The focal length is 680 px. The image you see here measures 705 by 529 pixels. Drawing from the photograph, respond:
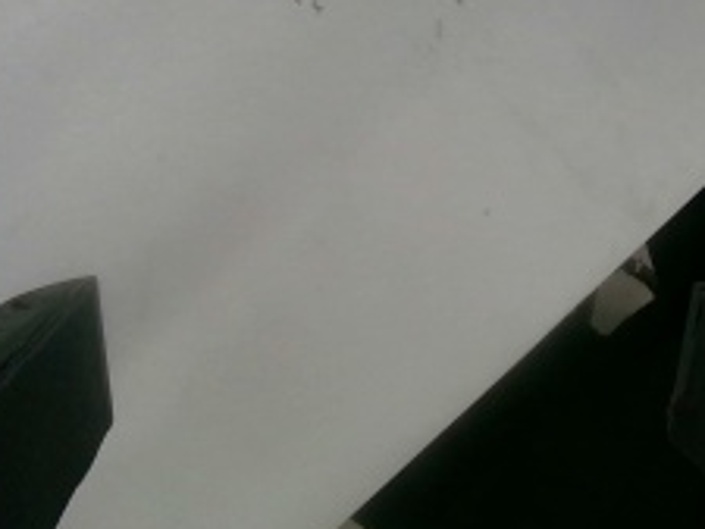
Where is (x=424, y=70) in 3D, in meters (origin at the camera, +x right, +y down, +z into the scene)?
(0.026, -0.072, 0.255)

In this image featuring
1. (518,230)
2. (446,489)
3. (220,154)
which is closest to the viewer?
(220,154)

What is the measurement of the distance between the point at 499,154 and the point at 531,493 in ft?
0.650

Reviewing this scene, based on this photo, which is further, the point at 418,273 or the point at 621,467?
the point at 621,467

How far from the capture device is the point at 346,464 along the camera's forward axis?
0.880 feet

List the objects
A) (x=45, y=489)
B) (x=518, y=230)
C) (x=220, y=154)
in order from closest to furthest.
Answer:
(x=45, y=489)
(x=220, y=154)
(x=518, y=230)

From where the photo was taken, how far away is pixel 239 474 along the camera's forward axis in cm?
26.2

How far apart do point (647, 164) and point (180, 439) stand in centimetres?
21.2

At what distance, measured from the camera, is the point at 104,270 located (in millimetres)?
244

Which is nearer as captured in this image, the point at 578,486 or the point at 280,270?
the point at 280,270

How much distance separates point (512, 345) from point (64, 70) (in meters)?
0.197

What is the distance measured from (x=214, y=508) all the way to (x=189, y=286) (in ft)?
0.289

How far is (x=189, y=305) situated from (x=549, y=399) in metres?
0.215

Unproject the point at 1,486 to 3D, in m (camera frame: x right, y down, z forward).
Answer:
(-0.035, 0.022, 0.065)

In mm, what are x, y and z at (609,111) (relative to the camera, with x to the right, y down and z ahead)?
(100, -60, 269)

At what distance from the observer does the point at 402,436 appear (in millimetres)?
271

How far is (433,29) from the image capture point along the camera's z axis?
0.253m

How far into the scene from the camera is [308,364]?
0.856ft

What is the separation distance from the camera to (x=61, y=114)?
234 millimetres

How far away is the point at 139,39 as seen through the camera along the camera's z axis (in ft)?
0.772

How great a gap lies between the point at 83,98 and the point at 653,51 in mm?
216

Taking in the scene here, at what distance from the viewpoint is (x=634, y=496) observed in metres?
0.365

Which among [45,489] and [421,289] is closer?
[45,489]
